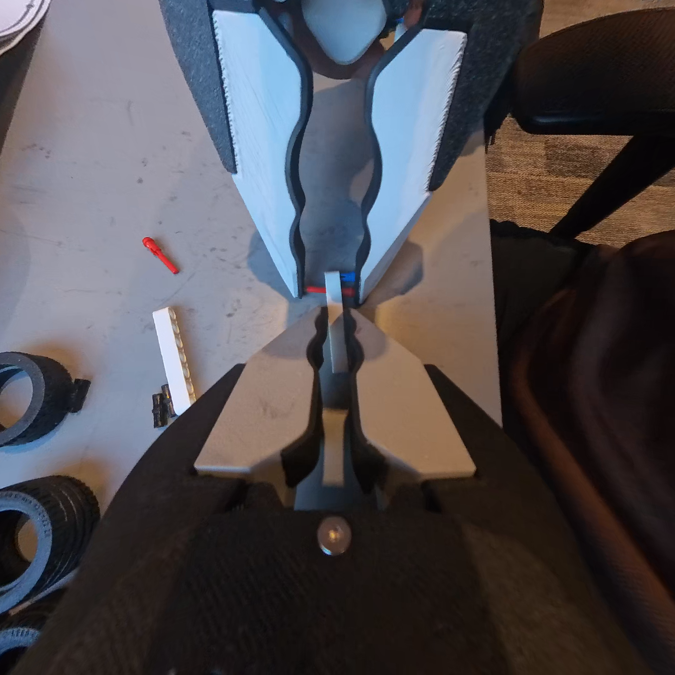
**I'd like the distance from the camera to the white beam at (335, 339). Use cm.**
From where the picture was taken, the white beam at (335, 339) is about 14.6 cm away.

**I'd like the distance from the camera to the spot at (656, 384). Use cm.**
From where the picture was taken, the spot at (656, 384) is about 14.3 cm away.

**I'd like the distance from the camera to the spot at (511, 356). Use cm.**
From where the picture was taken, the spot at (511, 356) is about 21.9 cm away.

